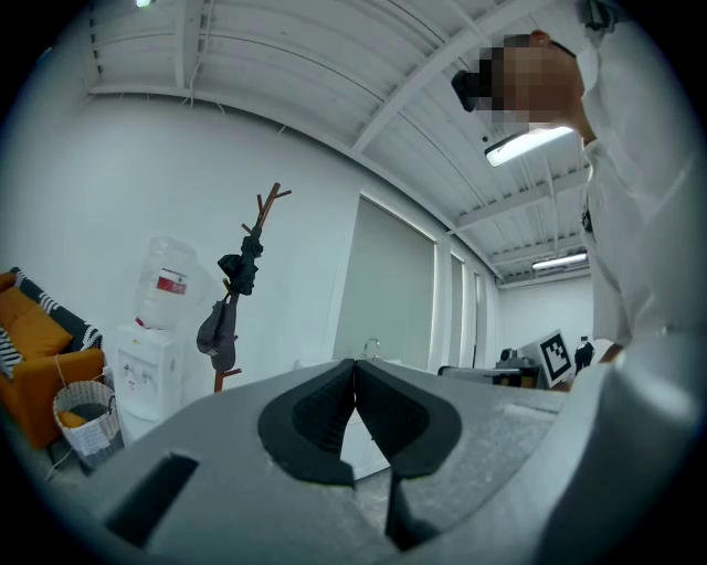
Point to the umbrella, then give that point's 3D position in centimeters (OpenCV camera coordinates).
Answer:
[218,332], at (-48.9, 19.2, 48.7)

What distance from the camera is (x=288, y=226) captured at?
3.970ft

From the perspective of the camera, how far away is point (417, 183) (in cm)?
193.6

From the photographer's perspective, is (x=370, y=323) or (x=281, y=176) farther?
(x=370, y=323)

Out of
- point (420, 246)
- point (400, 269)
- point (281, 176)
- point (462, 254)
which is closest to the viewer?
point (281, 176)

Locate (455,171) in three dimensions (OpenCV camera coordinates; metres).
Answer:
(1.219, -1.304, 1.623)

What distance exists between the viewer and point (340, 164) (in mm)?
1598

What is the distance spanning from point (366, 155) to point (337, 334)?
1837 mm

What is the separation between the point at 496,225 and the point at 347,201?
103.33 inches

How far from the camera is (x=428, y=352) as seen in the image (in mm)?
2037

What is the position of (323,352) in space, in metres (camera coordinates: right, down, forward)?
(-0.235, 0.552, 1.182)

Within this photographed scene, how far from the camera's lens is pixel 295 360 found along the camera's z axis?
1067 mm

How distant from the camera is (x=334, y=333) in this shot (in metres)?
1.25

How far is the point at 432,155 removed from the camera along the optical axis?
1505 mm

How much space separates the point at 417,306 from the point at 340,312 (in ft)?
3.58

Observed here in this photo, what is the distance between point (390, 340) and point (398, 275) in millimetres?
752

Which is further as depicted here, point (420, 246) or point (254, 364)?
point (420, 246)

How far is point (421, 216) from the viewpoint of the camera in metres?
2.25
